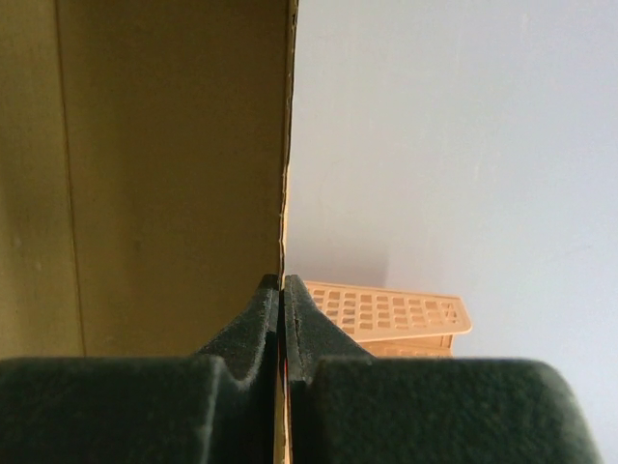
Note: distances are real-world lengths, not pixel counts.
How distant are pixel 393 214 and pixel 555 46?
0.281 meters

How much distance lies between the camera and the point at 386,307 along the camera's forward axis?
0.538m

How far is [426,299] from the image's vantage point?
0.565m

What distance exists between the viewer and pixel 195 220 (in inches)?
7.29

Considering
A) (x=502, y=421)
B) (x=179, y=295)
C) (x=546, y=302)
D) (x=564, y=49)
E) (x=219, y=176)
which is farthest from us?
(x=546, y=302)

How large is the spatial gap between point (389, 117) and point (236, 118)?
1.428 ft

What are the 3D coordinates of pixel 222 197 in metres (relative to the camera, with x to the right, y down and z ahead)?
(-0.037, -0.015, 0.178)

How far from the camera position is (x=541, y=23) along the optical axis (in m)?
0.519

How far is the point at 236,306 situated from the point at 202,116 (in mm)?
84

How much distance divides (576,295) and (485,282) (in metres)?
0.132

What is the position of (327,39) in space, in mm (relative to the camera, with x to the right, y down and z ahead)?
(23, -247, 542)

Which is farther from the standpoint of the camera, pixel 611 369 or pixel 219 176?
pixel 611 369

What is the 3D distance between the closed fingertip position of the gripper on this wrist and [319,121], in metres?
0.460

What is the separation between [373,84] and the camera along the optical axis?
556 mm

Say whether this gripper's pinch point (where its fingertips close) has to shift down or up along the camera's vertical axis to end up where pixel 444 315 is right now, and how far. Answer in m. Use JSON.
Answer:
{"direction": "down", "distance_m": 0.086}

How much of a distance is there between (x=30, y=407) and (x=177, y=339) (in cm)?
18.3

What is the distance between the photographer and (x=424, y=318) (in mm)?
520

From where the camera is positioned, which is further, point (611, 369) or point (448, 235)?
point (611, 369)

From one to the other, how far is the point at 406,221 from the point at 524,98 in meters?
0.216

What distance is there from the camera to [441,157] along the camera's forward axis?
0.580 meters

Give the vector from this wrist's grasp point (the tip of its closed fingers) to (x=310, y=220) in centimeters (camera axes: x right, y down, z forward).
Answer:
(1.1, -3.4, 47.8)

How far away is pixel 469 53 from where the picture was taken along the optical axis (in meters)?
0.536

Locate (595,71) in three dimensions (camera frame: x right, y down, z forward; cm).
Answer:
(34.9, -19.7, 53.2)

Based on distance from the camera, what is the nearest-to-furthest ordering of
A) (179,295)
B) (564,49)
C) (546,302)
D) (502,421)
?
(502,421)
(179,295)
(564,49)
(546,302)

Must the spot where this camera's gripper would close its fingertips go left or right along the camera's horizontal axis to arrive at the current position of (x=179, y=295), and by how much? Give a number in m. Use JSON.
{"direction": "left", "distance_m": 0.052}

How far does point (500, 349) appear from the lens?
2.195 ft

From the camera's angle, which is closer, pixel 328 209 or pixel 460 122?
pixel 460 122
